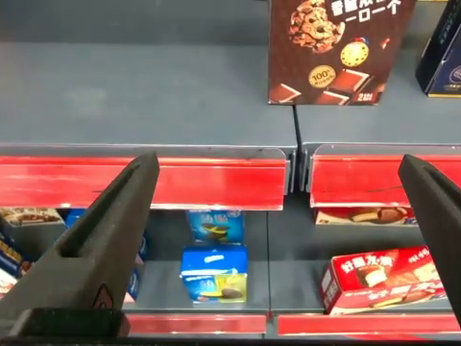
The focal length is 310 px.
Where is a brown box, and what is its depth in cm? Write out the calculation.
Position in the image: (335, 37)
Edge pixels: (269, 52), (396, 52)
Size in pixels = 396 - 269 = 127 px
Real size ~ 9.0 cm
Depth = focal length * real size / size in pixels = 310 * 9.0 / 127 = 22.0 cm
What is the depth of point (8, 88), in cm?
26.5
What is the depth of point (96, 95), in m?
0.26
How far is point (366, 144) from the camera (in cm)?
23.0
